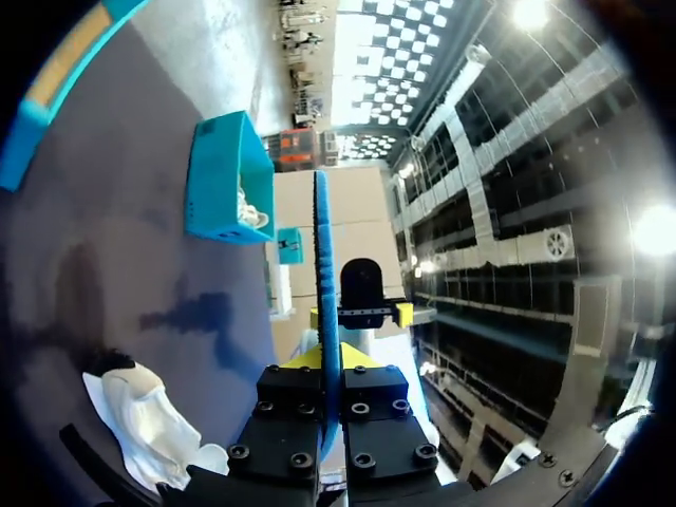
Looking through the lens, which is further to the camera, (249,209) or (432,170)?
(432,170)

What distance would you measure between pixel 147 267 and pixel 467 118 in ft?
20.158

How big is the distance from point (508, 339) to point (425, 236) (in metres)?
4.121

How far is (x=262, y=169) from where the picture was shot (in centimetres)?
78.0

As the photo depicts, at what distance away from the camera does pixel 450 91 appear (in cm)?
411.0

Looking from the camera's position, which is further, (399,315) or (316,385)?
(399,315)

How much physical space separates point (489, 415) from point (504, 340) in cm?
201.8

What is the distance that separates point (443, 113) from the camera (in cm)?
467.8

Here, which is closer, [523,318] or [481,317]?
[523,318]

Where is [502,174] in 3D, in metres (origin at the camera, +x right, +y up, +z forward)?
(3.528, 1.783, 3.521)

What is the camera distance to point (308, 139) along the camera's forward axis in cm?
387.9

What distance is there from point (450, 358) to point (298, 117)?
848.4 centimetres

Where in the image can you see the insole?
(322, 255)

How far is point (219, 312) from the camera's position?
55.6 cm

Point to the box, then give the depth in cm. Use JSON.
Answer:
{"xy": [227, 180], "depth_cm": 42.1}

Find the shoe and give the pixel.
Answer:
[149,424]

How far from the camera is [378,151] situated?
7267 mm

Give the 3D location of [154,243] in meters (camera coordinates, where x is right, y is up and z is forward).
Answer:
(-0.333, 0.028, 0.311)

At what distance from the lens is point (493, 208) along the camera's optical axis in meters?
3.903

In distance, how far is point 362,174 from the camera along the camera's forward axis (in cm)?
271.3
